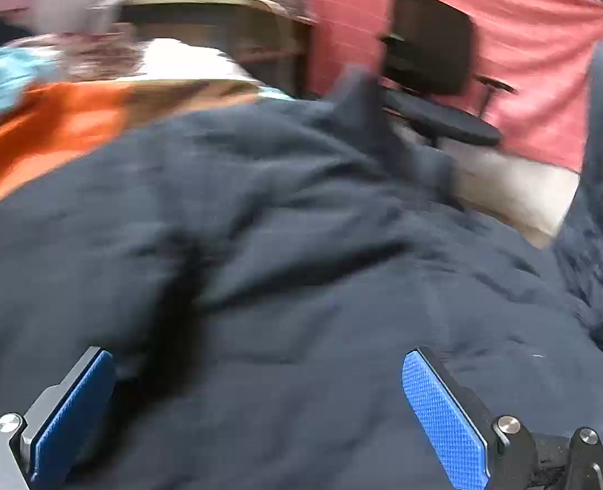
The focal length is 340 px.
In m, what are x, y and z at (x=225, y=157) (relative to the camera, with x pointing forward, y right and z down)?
(0.279, -0.064, -0.075)

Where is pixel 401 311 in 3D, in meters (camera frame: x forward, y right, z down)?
(0.252, 0.078, 0.050)

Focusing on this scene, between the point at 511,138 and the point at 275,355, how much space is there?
5.799 ft

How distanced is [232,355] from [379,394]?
98 millimetres

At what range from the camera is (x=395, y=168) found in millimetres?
314

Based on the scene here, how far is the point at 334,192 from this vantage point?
280 millimetres

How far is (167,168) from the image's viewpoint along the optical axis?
257 millimetres

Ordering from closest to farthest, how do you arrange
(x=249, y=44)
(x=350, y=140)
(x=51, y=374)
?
1. (x=51, y=374)
2. (x=350, y=140)
3. (x=249, y=44)

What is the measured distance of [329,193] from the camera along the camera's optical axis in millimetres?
280

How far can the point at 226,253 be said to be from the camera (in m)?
0.24

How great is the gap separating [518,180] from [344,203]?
69.23 inches

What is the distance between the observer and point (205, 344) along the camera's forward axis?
20.3cm

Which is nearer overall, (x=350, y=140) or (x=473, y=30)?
(x=350, y=140)

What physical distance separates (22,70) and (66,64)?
0.13 meters

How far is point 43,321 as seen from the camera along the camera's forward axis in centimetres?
16.0

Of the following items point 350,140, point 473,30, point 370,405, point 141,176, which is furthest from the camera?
point 473,30

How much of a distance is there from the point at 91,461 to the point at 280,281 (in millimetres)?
172

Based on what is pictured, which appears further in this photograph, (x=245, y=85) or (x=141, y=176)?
(x=245, y=85)

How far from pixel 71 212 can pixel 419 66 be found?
144.6cm

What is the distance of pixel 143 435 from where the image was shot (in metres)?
0.15

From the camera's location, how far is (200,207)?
0.25 m

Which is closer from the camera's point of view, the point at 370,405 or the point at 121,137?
the point at 370,405

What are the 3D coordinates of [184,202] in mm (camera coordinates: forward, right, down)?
(243, -87, -33)
